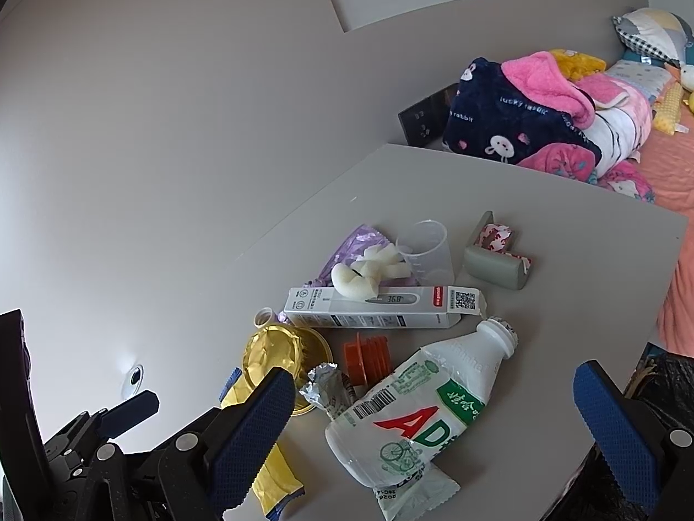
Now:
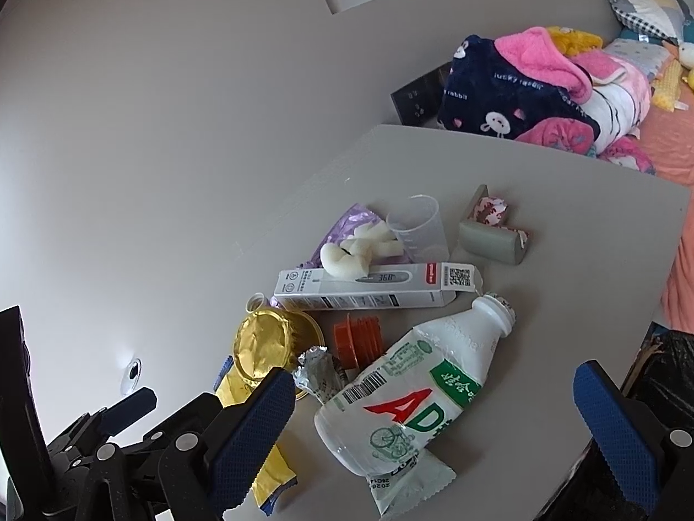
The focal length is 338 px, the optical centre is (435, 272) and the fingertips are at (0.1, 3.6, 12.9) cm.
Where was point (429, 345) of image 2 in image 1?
[436, 366]
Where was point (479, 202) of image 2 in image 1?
[484, 228]
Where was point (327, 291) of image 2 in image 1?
[337, 310]
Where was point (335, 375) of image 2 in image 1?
[344, 390]
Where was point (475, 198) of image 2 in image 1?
[481, 224]
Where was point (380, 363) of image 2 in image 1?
[388, 381]
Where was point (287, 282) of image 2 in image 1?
[297, 299]
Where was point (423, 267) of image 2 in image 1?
[430, 290]
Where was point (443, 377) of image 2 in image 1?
[448, 395]
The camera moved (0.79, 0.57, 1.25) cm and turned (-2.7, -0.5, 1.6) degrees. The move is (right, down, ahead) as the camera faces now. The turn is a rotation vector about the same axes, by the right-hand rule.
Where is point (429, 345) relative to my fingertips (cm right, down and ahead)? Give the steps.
Match in image 1: (436, 366)
Lens distortion: small
Corrected for the turn = (436, 366) rotated by (2.7, 0.5, -1.6) degrees = (441, 349)
Shift in x = 441 - 429 = 12 px
Pixels from centre = 441 - 435 = 6 px
Depth = (focal length × move right - pixels from centre × move ahead) / shift = (338 × 0.79 - 6 × 1.25) / 12 = (267.02 - 7.5) / 12 = 259.52 / 12 = 21.6 cm
Right of the camera = (x - centre x) × depth / focal length = (429 - 435) × 21.6 / 338 = -0.4 cm
Down from the camera = (y - centre y) × depth / focal length = (345 - 272) × 21.6 / 338 = 4.7 cm
Offset = (right, down, depth) - fingertips = (-0.4, 4.7, 21.6) - (0.1, 3.6, 12.9) = (-0.5, 1.1, 8.7) cm
Is that point where the fingertips would close? no
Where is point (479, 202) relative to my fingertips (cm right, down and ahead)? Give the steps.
Match in image 1: (484, 228)
Lens distortion: small
Corrected for the turn = (484, 228) rotated by (2.7, 0.5, -1.6) degrees = (486, 210)
Shift in y = 210 - 202 = 8 px, too small to triangulate
Depth by eye ≈ 28.6 cm
Right of the camera ≈ 3.8 cm
Down from the camera ≈ -6.1 cm
Offset = (right, down, depth) - fingertips = (3.8, -6.1, 28.6) - (0.1, 3.6, 12.9) = (3.7, -9.7, 15.7) cm
Is that point where the fingertips would close? no
